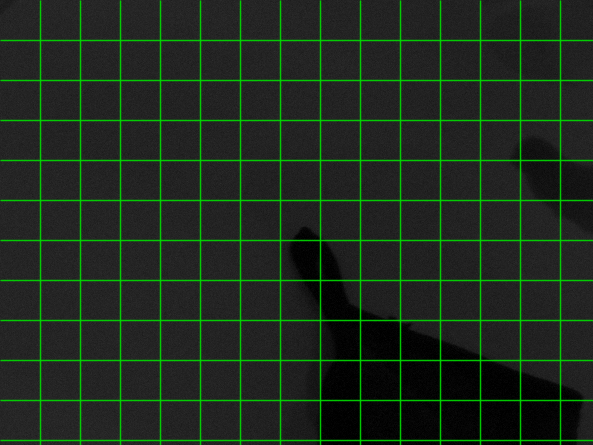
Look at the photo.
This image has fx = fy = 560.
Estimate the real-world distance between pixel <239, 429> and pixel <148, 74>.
20.3 centimeters.
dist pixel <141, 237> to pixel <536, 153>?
20.1 centimeters.
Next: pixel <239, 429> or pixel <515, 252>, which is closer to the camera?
Pixel <239, 429>.
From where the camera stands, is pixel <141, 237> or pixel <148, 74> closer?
Pixel <141, 237>.
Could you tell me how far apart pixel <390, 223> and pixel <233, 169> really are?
8.2 centimeters.
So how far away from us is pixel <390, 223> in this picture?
26.4 centimeters.
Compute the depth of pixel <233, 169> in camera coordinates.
28.2 centimeters.
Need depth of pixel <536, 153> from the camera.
29.1 centimeters.
